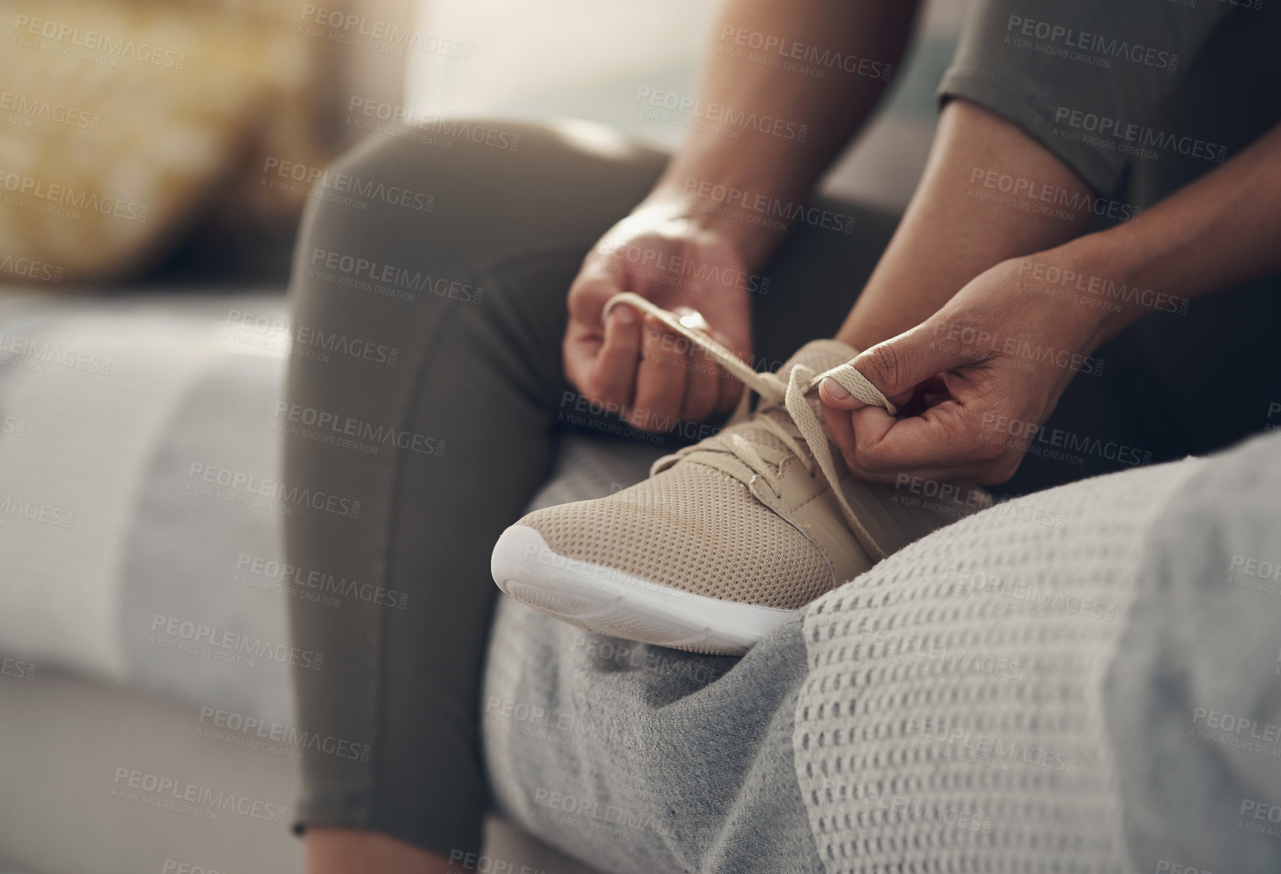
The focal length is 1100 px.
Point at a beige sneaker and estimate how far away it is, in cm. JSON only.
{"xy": [722, 520], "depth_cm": 51.7}
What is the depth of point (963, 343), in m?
0.507
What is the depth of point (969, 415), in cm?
50.4
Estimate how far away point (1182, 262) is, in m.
0.541
